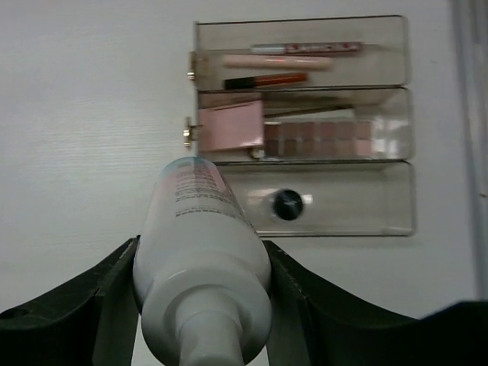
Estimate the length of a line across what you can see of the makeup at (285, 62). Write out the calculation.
Actual size ≈ 13.1 cm
Opposite edges: (222, 60), (332, 64)
Apparent size = sqrt((332 - 222)^2 + (64 - 60)^2) = 110 px
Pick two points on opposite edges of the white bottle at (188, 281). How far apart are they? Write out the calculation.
Actual size ≈ 4.1 cm
Opposite edges: (136, 291), (270, 267)
Apparent size = sqrt((270 - 136)^2 + (291 - 267)^2) = 136 px
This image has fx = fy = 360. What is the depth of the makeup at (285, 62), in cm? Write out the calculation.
Distance = focal length * actual size / apparent size = 360 * 13.1 / 110 = 42.9 cm
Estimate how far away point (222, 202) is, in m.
0.132
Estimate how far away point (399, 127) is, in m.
0.418
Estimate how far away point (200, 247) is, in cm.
10.3
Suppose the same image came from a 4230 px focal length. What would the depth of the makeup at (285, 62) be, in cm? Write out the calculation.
Distance = focal length * actual size / apparent size = 4230 * 13.1 / 110 = 503.8 cm
